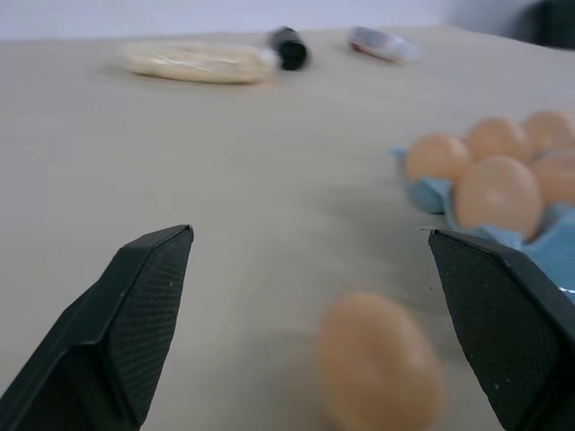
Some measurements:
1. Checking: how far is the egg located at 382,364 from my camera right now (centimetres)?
10.5 cm.
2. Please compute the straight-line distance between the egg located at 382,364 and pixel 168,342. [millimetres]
62 mm.
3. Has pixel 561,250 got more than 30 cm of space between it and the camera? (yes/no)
No.
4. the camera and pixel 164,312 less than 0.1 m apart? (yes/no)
Yes.
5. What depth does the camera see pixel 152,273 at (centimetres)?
7.3 cm.
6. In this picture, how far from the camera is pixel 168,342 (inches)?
3.3 in.
